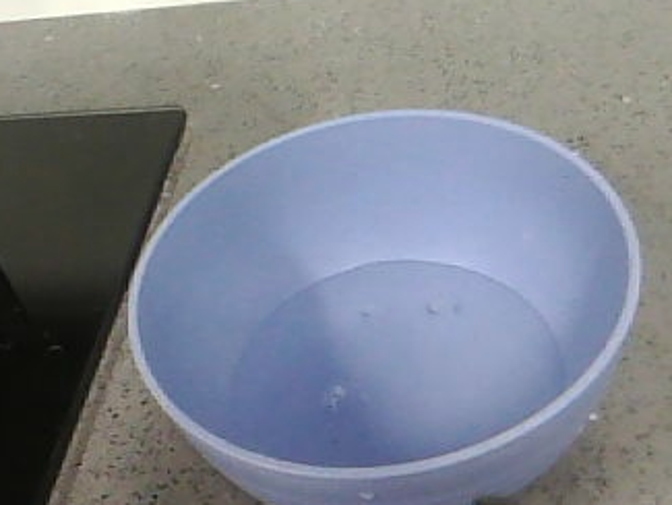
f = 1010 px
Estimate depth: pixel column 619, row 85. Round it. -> 0.46 m.
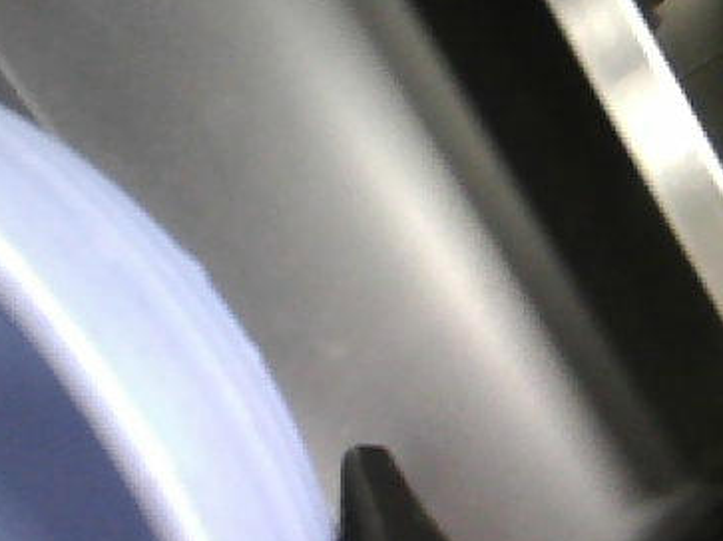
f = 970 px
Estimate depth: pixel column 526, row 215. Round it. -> 0.28 m.
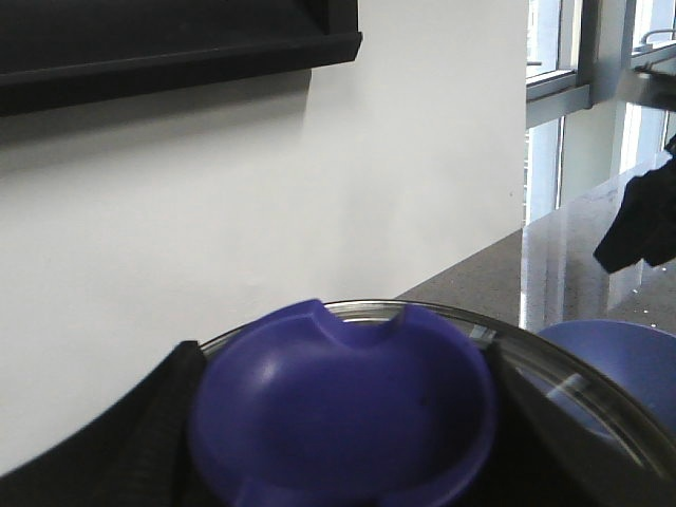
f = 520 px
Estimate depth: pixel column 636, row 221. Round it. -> 0.39 m.
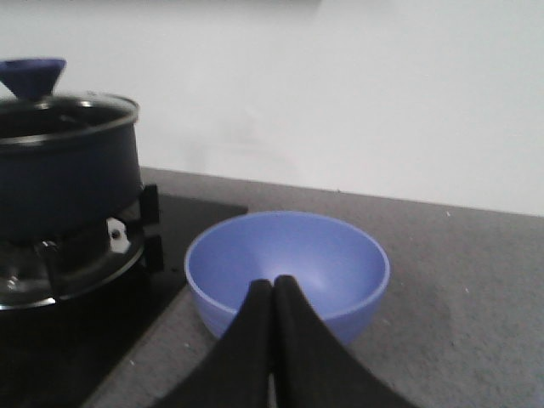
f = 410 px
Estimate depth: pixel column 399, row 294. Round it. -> 0.38 m.
